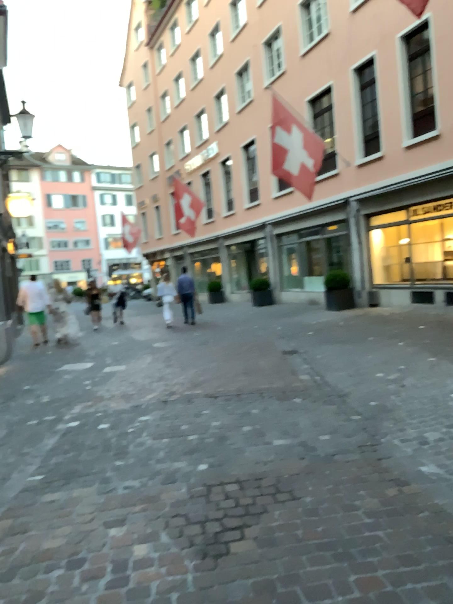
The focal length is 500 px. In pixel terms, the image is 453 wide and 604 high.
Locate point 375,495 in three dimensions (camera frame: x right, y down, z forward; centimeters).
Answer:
(83, 111, 280)

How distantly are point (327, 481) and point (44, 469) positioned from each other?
199cm

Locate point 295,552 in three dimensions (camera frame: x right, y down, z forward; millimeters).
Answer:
(313, 1158, 2279)

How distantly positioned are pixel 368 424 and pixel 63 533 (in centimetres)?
246

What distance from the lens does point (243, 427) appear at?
422 centimetres

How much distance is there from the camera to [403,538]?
7.71ft

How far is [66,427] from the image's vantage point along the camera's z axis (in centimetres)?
459

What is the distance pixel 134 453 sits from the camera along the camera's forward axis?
12.4ft

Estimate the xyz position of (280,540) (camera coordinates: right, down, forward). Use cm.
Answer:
(26, 116, 239)

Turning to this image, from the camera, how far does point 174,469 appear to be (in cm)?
339

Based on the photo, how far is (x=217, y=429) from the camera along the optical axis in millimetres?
4195

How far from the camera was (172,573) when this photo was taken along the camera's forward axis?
2.19 metres

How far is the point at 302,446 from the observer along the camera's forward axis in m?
3.68

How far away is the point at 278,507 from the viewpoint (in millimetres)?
2727
